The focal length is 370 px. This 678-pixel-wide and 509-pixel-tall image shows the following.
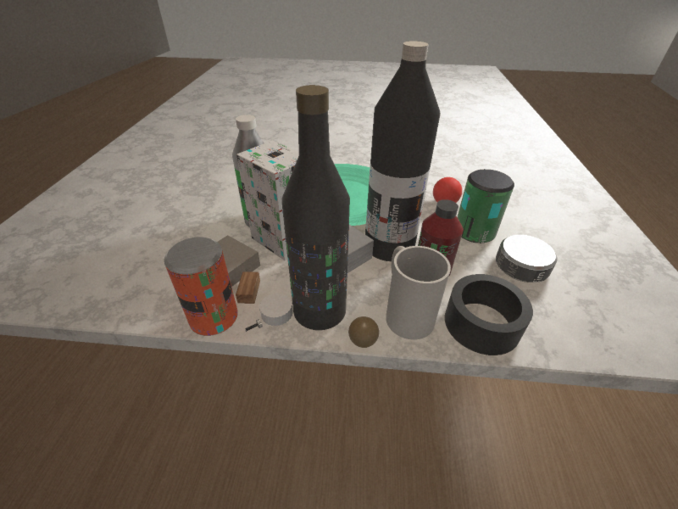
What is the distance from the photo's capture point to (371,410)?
1.189 metres

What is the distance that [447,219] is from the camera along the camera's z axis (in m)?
0.517

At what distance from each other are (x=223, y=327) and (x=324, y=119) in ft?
0.984

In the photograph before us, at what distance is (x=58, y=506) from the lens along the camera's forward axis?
97.9 cm

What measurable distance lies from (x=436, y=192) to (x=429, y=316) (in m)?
0.328

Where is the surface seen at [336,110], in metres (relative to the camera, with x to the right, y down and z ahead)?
(-0.009, -0.448, 1.142)

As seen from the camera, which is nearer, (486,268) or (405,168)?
(405,168)

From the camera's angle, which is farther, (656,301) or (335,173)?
(656,301)

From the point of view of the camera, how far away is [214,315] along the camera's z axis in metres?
0.465

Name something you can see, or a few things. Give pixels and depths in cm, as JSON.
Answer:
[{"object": "block", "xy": [247, 288], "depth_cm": 53.1}, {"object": "cap", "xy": [275, 309], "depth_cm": 50.5}, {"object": "can", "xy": [525, 258], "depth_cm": 56.6}]

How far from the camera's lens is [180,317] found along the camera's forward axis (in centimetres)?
51.4

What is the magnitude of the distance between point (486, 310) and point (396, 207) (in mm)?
199

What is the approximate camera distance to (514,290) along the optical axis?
0.495 metres

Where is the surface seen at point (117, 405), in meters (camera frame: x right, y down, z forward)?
(-0.720, 0.492, 1.190)

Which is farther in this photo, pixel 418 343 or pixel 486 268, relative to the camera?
pixel 486 268

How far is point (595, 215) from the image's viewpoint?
28.35 inches

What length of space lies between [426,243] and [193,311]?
1.093ft

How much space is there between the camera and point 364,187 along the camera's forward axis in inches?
30.85
